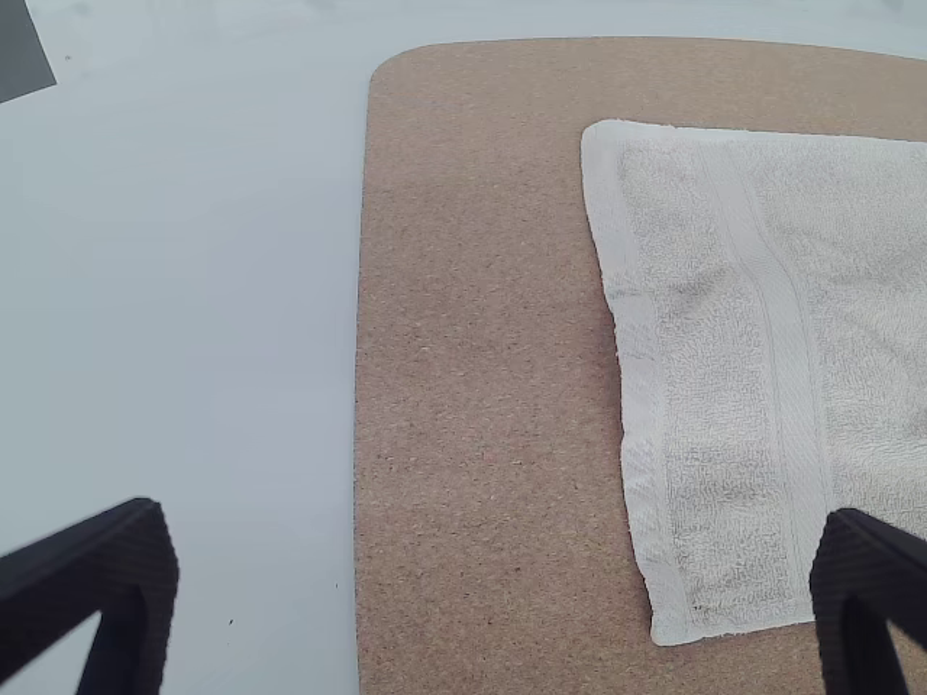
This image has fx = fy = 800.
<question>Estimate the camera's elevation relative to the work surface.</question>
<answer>283 millimeters</answer>
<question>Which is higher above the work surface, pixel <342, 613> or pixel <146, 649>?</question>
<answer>pixel <146, 649></answer>
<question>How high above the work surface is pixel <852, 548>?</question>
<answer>197 millimeters</answer>
